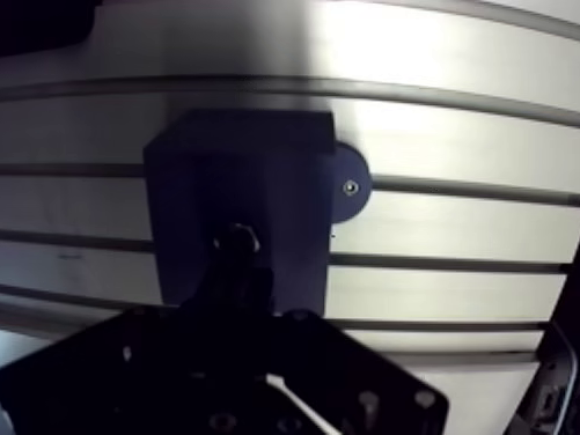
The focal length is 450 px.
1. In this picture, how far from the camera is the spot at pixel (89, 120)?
Somewhere near 9.1 inches.
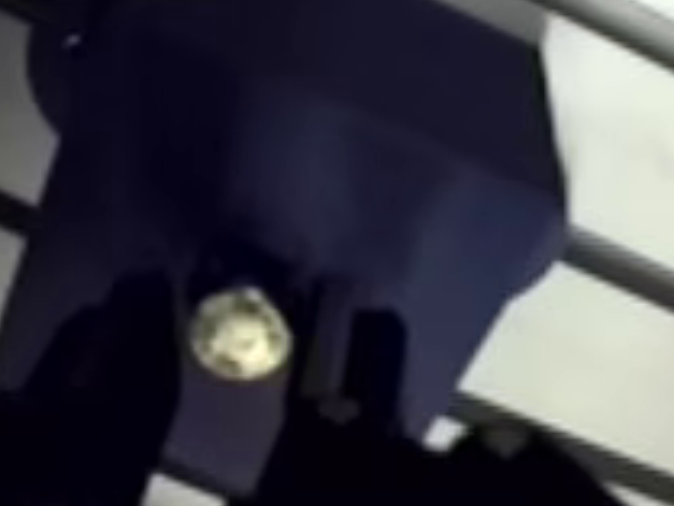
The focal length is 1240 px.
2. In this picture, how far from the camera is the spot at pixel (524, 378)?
Somewhere near 11.2 inches.
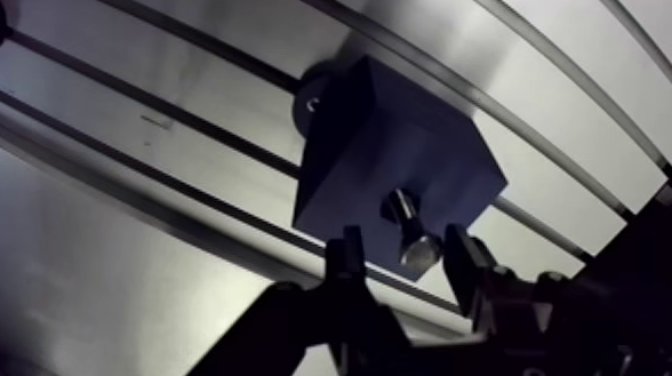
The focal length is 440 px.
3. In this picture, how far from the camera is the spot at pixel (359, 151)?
Somewhere near 7.2 inches.
